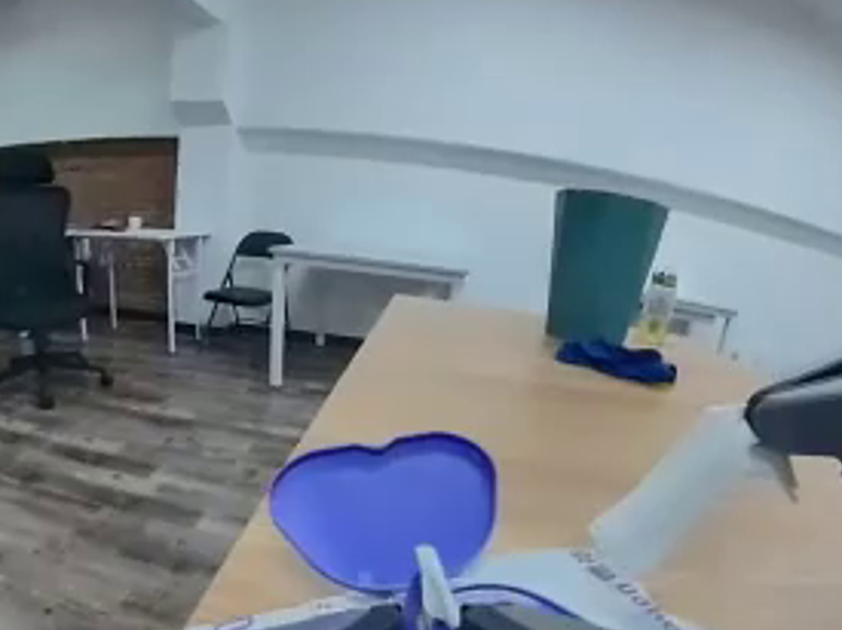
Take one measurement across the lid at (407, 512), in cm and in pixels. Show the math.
Physical size ≈ 9.7 cm
Edges: (283, 533), (494, 498)
Size in pixels = √((494 - 283)² + (533 - 498)²) = 214 px
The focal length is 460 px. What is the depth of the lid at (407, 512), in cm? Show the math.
Distance from the camera = focal length × physical size / size in pixels = 460 × 9.7 / 214 = 20.9 cm
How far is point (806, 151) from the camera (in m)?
2.633
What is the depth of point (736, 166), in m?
2.718
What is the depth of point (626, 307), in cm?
83.8
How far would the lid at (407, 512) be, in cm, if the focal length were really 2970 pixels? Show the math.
Distance from the camera = focal length × physical size / size in pixels = 2970 × 9.7 / 214 = 134.6 cm
